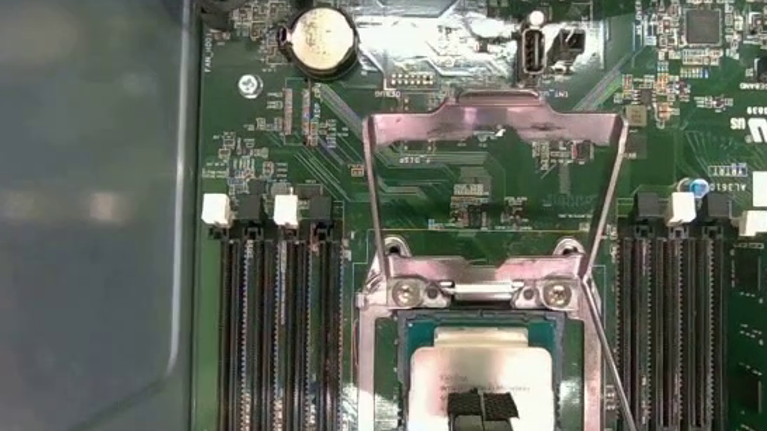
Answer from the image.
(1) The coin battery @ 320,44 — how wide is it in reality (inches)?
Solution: ~0.9 inches
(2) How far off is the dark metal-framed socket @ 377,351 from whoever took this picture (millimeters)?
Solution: ~174 millimeters
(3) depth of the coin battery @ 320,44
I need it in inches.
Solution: ~6.8 inches
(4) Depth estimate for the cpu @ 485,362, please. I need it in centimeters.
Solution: ~16.8 centimeters
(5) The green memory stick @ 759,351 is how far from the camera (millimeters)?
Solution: ~155 millimeters
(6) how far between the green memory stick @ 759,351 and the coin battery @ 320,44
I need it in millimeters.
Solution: ~158 millimeters
